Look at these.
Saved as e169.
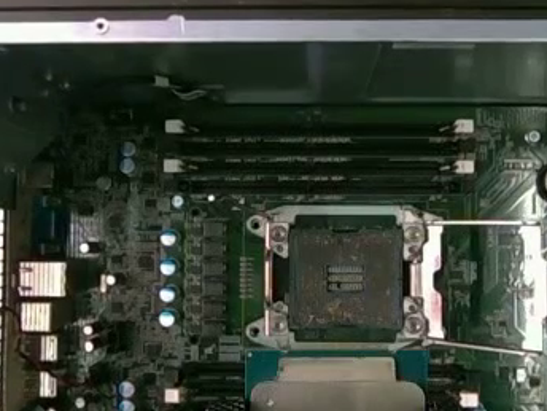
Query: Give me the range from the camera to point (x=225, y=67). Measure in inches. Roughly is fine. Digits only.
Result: 11
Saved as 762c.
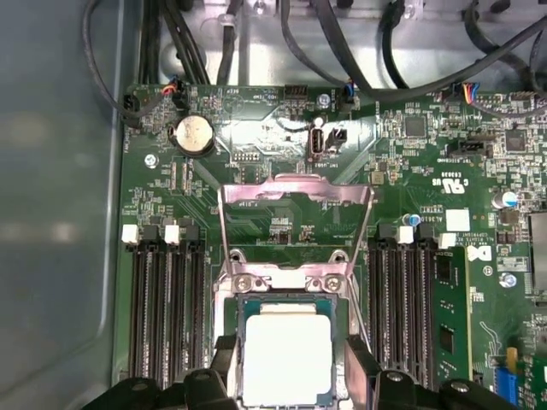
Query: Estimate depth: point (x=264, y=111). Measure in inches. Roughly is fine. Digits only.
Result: 7
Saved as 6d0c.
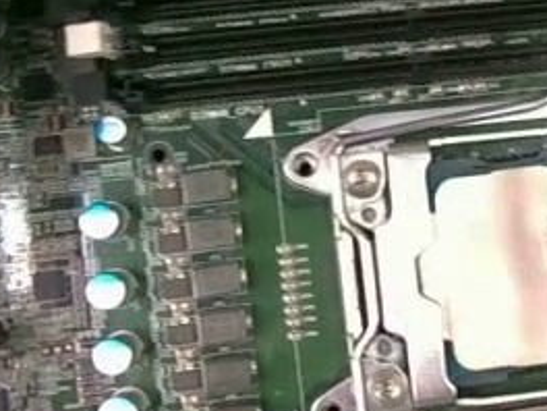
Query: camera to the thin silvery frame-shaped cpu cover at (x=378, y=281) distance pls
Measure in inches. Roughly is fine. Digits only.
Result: 7
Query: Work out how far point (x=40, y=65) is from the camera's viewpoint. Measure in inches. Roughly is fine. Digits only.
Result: 8
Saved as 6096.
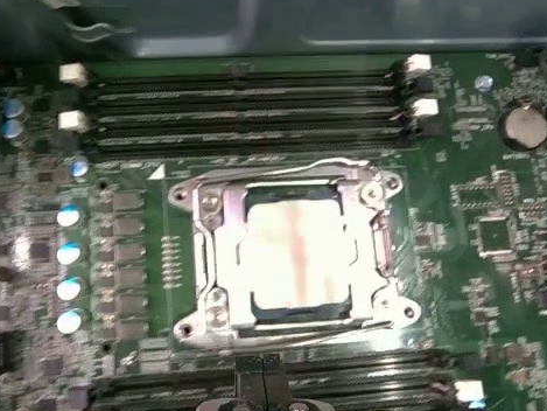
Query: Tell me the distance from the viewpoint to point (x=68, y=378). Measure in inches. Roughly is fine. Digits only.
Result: 7
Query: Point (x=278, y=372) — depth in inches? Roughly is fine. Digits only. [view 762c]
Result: 7
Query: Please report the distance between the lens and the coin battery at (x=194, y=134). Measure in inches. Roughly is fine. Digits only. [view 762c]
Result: 7
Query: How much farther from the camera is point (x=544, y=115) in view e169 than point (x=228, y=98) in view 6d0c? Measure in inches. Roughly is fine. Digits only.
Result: 5
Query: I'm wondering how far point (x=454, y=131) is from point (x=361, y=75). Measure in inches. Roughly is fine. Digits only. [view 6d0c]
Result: 1
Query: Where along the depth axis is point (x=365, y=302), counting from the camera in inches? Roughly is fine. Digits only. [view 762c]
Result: 7
